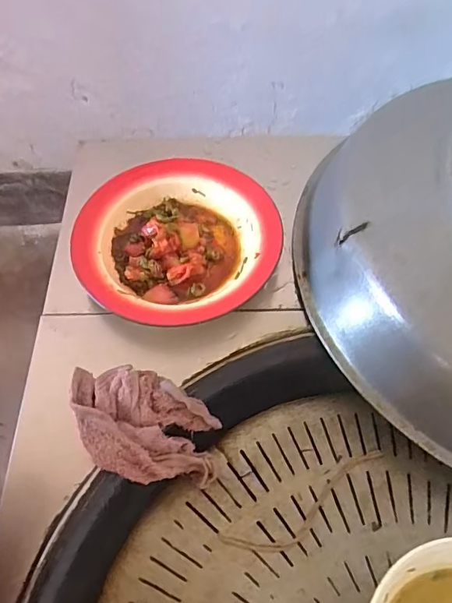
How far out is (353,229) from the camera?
18.22 inches

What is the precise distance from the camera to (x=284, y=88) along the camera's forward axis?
118.0 cm

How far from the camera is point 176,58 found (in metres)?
1.054

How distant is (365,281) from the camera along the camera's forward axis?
437mm

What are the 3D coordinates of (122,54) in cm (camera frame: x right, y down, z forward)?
(-23.6, -56.5, 105.8)

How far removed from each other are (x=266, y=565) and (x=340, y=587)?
64 mm

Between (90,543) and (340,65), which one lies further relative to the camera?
(340,65)

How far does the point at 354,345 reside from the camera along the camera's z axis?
0.454m

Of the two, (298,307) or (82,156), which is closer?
(298,307)

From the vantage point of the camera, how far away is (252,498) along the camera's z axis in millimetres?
434

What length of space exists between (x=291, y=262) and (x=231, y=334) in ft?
0.369

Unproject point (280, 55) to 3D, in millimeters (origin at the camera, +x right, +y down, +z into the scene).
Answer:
(127, -574, 1082)

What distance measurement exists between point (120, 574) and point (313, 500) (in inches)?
7.26

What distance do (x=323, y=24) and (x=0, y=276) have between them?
109.3cm

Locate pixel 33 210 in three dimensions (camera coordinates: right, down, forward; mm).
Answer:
(-592, -280, 1428)

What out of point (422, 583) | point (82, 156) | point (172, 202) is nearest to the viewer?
point (422, 583)

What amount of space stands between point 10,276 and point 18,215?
204mm

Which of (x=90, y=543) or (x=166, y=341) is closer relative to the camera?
(x=90, y=543)

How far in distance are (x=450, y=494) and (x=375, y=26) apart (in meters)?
1.042

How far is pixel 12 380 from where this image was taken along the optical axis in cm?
120.6

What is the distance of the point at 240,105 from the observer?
1204mm

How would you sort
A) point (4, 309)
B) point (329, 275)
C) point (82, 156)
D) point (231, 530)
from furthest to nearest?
point (4, 309)
point (82, 156)
point (329, 275)
point (231, 530)

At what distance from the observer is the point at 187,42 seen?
100.5cm
